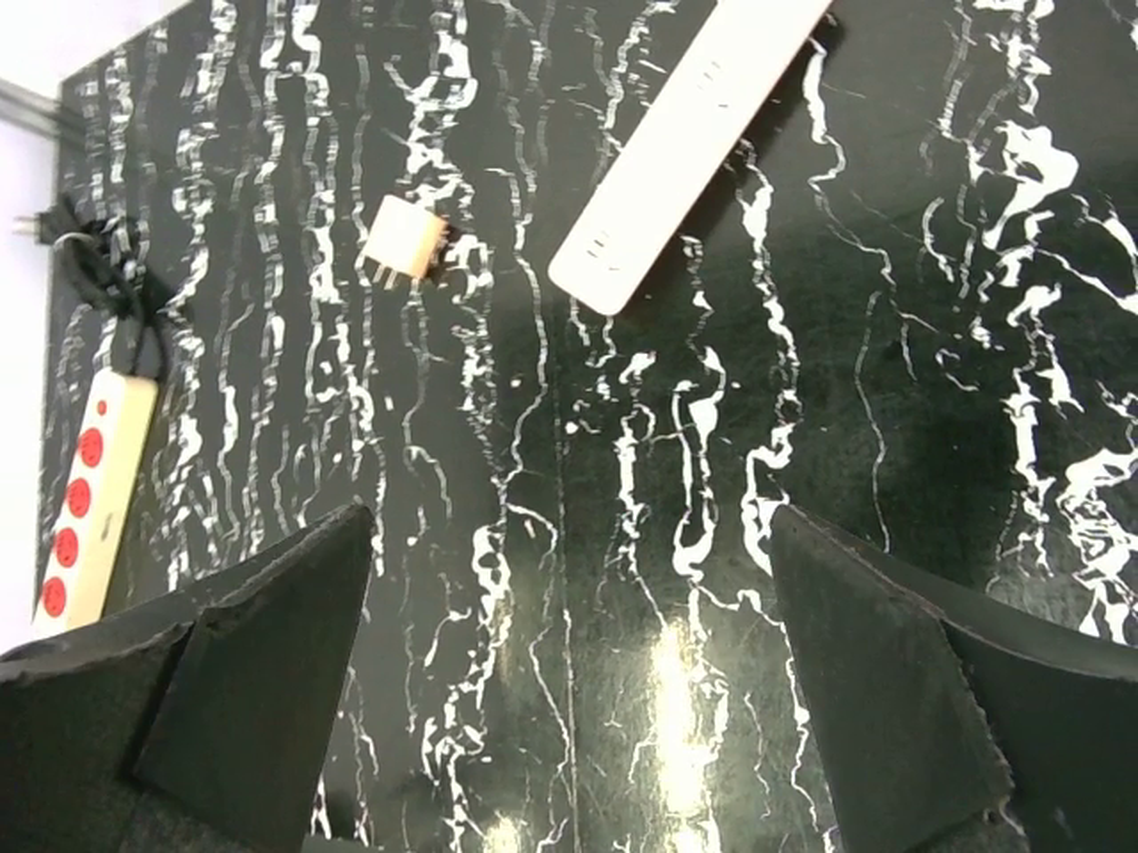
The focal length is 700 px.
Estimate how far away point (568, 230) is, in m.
0.423
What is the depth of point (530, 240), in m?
0.435
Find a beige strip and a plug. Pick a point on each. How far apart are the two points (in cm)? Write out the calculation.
Beige strip: at (86, 498), depth: about 58.8 cm
Plug: at (406, 240), depth: about 44.9 cm
Difference across the image: about 35.7 cm
Depth difference = 58.8 - 44.9 = 13.9 cm
Total distance = sqrt(difference across the image^2 + depth difference^2) = sqrt(35.7^2 + 13.9^2) = 38.3 cm
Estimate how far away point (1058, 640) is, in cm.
7.9
